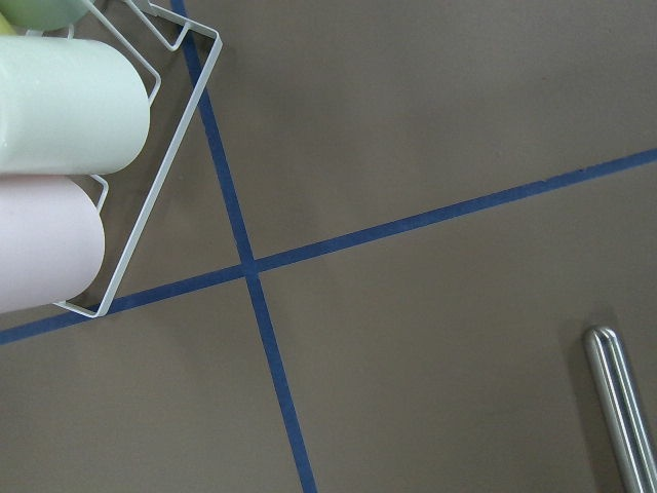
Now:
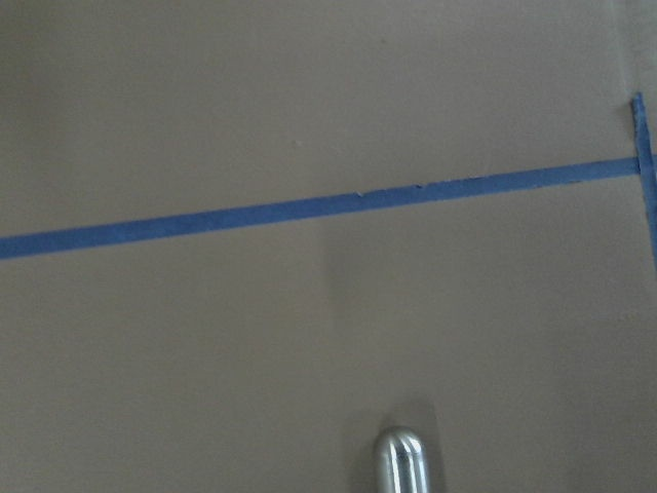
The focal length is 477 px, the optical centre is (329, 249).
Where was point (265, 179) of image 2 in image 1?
[483, 180]
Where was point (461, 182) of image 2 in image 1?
[609, 162]
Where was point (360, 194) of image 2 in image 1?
[544, 180]
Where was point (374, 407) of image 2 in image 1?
[575, 316]
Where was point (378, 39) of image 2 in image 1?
[539, 79]
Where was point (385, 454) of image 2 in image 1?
[592, 340]
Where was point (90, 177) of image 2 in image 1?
[381, 195]
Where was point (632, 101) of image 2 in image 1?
out of view
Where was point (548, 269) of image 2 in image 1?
out of view
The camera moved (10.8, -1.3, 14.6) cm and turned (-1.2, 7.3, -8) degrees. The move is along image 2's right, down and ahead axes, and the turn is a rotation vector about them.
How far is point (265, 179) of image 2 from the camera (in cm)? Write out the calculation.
Match in image 1: (483, 180)
Lens distortion: small
With the camera's turn undone = (483, 180) rotated by (1.2, -7.3, 8) degrees = (427, 190)
Disparity in x = 427 - 265 = 162 px
Pixels from centre = 427 - 329 = 98 px
Depth = (focal length × move right - pixels from centre × move ahead) / disparity = (477 × 10.8 - 98 × 14.6) / 162 = (5151.6 - 1430.8) / 162 = 3720.8 / 162 = 23.0 cm
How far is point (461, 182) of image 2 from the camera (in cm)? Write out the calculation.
Match in image 1: (609, 162)
Lens distortion: small
With the camera's turn undone = (609, 162) rotated by (1.2, -7.3, 8) degrees = (543, 191)
Disparity in x = 543 - 461 = 82 px
Pixels from centre = 543 - 329 = 214 px
Depth = (focal length × move right - pixels from centre × move ahead) / disparity = (477 × 10.8 - 214 × 14.6) / 82 = (5151.6 - 3124.4) / 82 = 2027.2 / 82 = 24.7 cm
